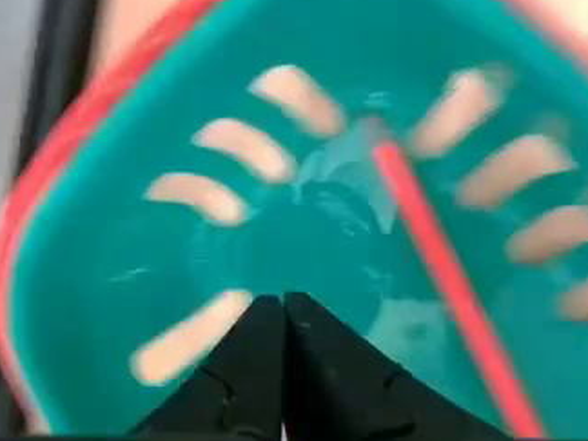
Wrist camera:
camera range to pixel (371, 394): 7 cm
pixel (574, 176) distance from lens: 21 cm
pixel (581, 198) z-depth: 21 cm
